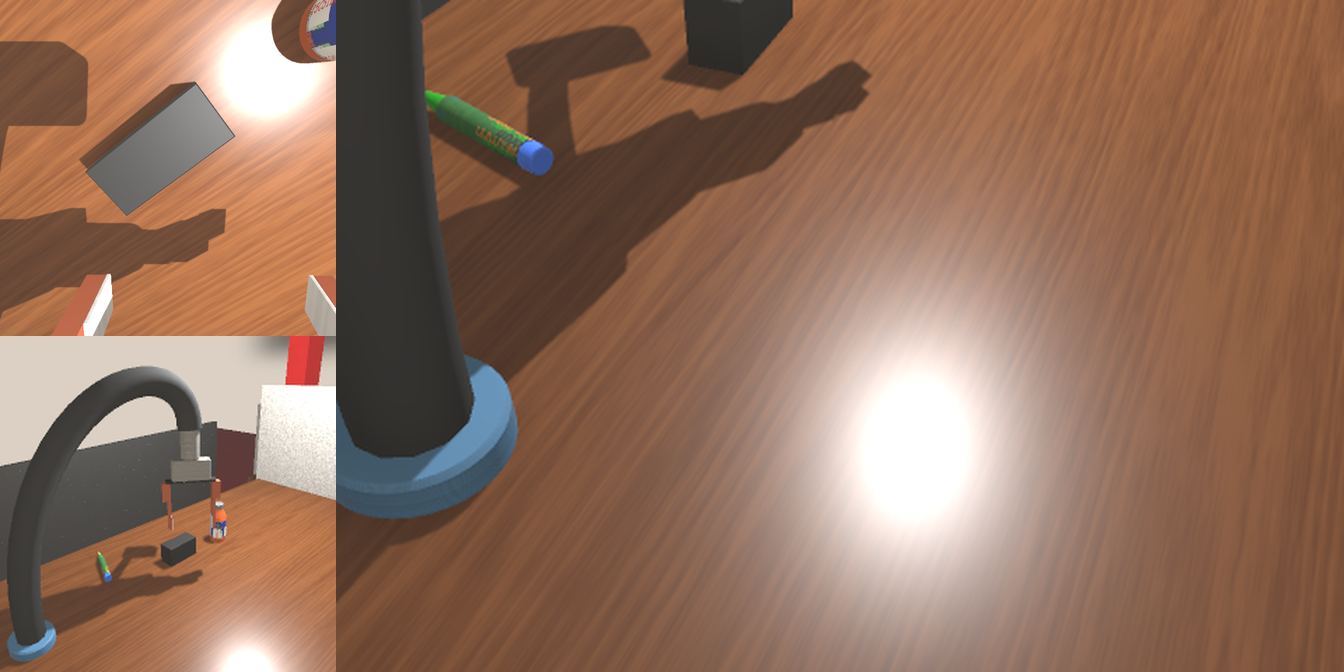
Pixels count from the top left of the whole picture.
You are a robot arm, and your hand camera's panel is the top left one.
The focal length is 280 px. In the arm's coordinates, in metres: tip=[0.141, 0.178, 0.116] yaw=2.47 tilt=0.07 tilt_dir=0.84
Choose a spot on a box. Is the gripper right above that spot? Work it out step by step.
Box: pixel (161, 150)
Going straight down, the gripper lands at: (201, 194)
Gap right in the image ≈ -0.030 m
Gap up in the image ≈ 0.055 m
Image right, in the arm's axes = (cos(yaw), sin(yaw)) = (cos(2.47), sin(2.47)) = (-0.783, 0.622)
Image up, in the arm's axes = (-sin(yaw), cos(yaw)) = (-0.622, -0.783)
Move = gap right × image right + gap up × image up = -0.030 × (-0.783, 0.622) + 0.055 × (-0.622, -0.783) = (-0.011, -0.062) m
New position = tip + move = (0.141, 0.178) + (-0.011, -0.062) = (0.130, 0.116) m
Distance to move = √((-0.011)² + (-0.062)²) = 0.063 m
Lined up (within 0.02 m)? 0.063 ≥ 0.02, so no
